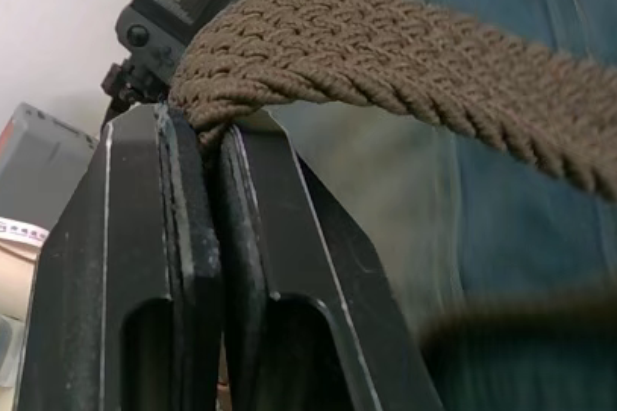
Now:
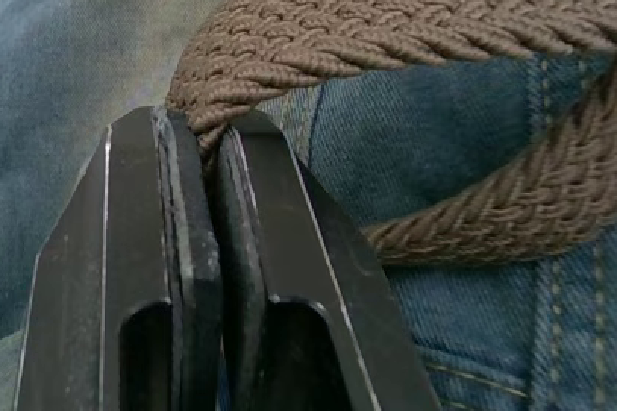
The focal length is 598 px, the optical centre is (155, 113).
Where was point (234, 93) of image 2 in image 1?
moved
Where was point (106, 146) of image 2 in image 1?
on the gripper
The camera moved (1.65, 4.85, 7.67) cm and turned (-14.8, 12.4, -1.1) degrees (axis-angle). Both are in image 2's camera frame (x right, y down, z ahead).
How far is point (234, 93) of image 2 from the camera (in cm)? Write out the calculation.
Same point in image 1: it moved, so can't triangulate
Depth ≈ 7.6 cm
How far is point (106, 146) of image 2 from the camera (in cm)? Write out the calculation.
Same point in image 1: it moves with the camera, so can't triangulate
Depth ≈ 7.3 cm
